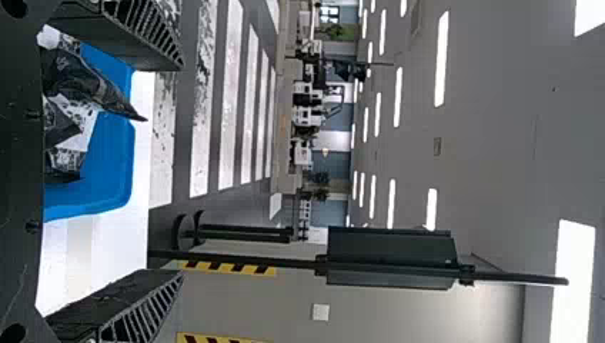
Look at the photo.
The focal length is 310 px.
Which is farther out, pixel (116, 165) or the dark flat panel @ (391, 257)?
dark flat panel @ (391, 257)
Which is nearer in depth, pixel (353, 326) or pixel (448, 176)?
pixel (353, 326)
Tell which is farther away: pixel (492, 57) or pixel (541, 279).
pixel (492, 57)
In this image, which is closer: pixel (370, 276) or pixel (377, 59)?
pixel (370, 276)
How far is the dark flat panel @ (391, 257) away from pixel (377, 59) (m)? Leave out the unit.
8.0
